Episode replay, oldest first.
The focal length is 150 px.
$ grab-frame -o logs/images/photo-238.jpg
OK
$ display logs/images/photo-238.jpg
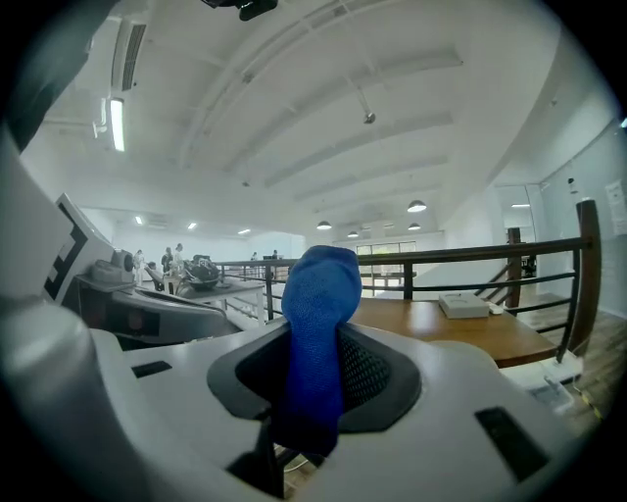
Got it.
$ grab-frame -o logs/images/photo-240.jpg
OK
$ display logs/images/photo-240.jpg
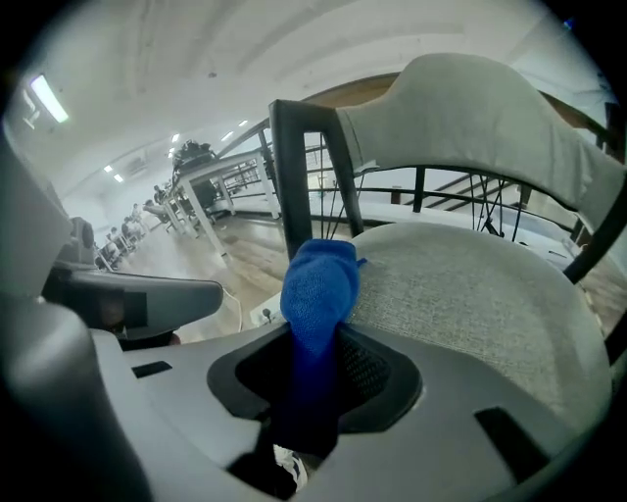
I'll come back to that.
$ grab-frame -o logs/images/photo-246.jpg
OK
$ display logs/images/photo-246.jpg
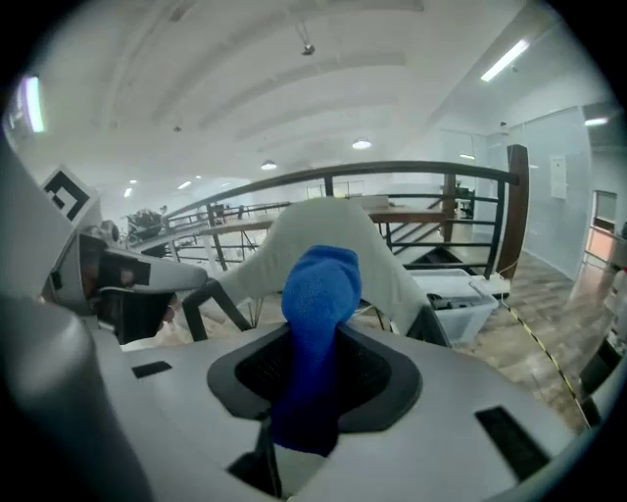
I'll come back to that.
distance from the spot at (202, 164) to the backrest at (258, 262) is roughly 4.86 m
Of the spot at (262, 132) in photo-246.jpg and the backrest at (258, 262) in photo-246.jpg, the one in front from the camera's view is the backrest at (258, 262) in photo-246.jpg.
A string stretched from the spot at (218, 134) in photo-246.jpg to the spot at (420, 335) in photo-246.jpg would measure 5.44 m.
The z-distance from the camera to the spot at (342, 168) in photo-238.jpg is 3.57 m.
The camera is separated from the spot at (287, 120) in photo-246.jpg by 3.33 m.
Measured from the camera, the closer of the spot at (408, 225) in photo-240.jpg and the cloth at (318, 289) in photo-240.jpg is the cloth at (318, 289) in photo-240.jpg.
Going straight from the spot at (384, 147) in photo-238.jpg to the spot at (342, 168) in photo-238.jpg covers 1.17 m.
